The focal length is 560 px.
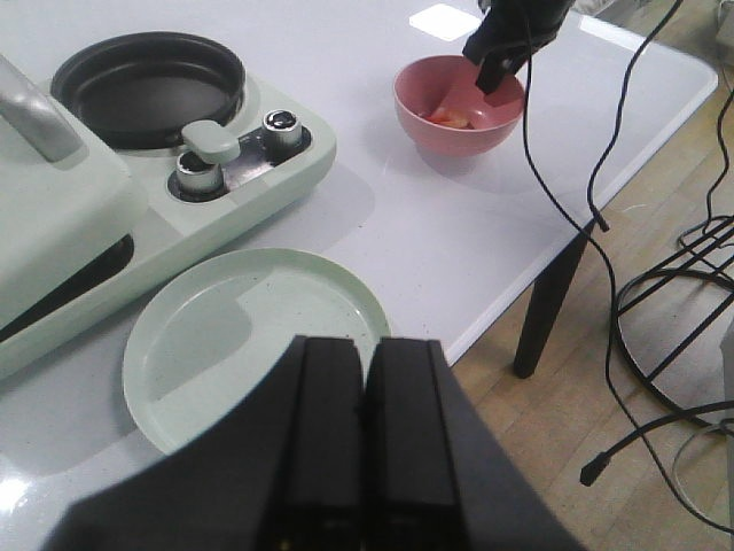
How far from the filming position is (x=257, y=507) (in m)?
0.065

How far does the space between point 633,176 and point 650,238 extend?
3.866 feet

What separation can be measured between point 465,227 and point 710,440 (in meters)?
1.052

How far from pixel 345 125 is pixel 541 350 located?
32.16 inches

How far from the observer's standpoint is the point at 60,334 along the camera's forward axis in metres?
0.370

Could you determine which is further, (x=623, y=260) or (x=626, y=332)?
(x=623, y=260)

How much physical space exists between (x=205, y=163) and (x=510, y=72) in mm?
308

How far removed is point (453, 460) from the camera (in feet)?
0.254

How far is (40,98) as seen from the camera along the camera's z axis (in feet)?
1.126

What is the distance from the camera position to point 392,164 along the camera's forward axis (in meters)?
0.572

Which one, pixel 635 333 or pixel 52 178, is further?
pixel 635 333

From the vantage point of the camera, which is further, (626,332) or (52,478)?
(626,332)

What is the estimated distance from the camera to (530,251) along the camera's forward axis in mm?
500

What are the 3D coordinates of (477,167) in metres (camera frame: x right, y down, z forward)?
(0.112, -0.085, 0.576)

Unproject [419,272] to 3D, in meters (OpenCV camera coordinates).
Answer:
(0.043, 0.019, 0.477)

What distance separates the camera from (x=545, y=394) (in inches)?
50.11

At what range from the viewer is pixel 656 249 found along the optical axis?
63.18 inches

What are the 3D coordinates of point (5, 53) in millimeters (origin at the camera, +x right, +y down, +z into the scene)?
(-426, -231, 665)

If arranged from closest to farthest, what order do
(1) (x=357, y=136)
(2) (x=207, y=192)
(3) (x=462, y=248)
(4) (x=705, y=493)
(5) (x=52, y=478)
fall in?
(5) (x=52, y=478)
(2) (x=207, y=192)
(3) (x=462, y=248)
(1) (x=357, y=136)
(4) (x=705, y=493)

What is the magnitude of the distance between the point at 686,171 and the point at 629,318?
0.697 meters

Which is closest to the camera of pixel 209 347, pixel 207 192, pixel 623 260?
pixel 209 347

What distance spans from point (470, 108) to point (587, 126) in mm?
141

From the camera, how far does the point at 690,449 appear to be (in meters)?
1.207
